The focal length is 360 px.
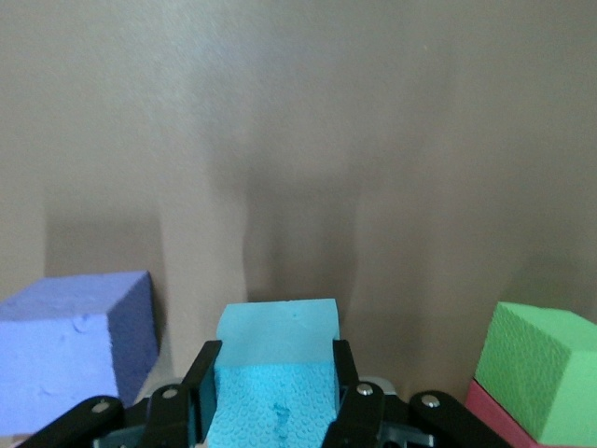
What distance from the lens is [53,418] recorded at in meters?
0.171

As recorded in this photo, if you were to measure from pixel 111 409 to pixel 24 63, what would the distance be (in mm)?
186

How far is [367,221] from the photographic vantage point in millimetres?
225

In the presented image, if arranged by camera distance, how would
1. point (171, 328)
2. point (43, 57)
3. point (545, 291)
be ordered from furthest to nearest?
point (545, 291)
point (171, 328)
point (43, 57)

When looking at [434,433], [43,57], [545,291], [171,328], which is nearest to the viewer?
[434,433]

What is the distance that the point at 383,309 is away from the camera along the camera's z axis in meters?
0.240

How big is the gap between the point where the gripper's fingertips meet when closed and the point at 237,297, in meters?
0.072

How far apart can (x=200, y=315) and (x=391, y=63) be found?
0.191m

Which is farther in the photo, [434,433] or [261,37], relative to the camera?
[261,37]

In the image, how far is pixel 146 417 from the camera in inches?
3.93

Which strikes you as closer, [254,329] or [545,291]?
[254,329]

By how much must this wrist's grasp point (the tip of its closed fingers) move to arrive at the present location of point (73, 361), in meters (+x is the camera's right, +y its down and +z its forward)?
(-0.094, 0.003, 0.002)

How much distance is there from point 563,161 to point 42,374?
1.030ft

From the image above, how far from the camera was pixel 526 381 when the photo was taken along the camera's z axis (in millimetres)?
215

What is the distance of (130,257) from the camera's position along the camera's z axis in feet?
0.711

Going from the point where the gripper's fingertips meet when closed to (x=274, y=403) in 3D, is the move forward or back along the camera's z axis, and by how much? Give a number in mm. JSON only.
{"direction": "back", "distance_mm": 28}

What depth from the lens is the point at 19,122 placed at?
0.639 feet

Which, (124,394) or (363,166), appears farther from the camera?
(363,166)

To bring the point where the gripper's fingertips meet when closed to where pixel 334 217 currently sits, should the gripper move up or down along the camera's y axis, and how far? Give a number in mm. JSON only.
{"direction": "up", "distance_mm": 65}

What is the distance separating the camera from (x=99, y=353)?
166 mm

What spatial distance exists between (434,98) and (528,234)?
0.111m

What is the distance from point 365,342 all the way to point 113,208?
0.180 metres

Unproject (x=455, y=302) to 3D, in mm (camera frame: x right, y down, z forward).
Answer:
(105, 52, 244)

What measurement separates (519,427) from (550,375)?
0.141 ft

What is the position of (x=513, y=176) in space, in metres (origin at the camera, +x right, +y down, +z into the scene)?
(0.135, -0.031, 0.227)

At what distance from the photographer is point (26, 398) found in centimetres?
16.8

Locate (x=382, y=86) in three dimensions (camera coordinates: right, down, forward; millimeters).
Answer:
(48, -80, 207)
